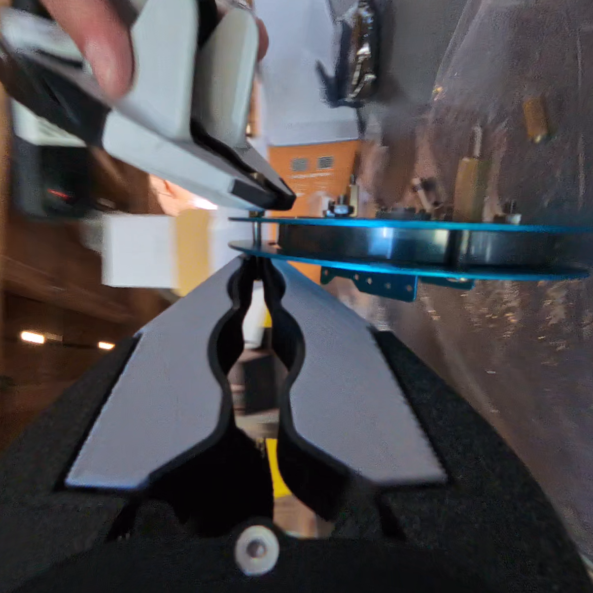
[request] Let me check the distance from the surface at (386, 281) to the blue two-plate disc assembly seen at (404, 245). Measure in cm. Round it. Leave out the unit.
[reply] 3
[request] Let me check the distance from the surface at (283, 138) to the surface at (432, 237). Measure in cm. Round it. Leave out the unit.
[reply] 29
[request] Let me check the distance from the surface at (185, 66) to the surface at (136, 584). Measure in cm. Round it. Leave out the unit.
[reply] 14
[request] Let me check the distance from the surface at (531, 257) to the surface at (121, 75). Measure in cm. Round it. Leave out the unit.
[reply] 14
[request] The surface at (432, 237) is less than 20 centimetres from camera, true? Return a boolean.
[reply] True
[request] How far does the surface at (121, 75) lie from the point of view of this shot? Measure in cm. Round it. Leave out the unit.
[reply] 13
